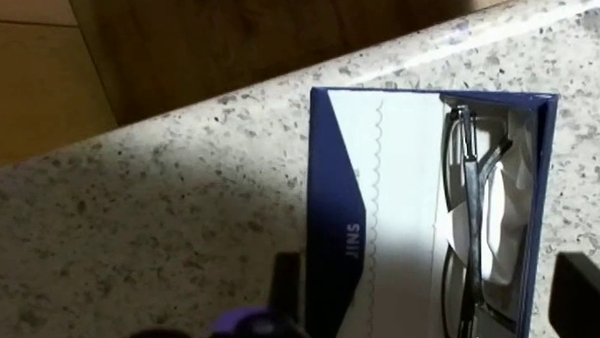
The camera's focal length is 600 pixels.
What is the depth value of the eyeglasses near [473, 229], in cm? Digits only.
31.1

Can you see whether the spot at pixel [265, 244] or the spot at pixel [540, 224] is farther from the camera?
spot at pixel [265, 244]

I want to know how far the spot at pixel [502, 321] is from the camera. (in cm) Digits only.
31.7

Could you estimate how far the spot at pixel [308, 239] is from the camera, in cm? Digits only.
34.0

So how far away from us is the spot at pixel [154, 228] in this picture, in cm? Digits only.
35.2

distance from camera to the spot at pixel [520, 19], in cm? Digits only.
31.4

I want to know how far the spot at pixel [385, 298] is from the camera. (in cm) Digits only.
34.4

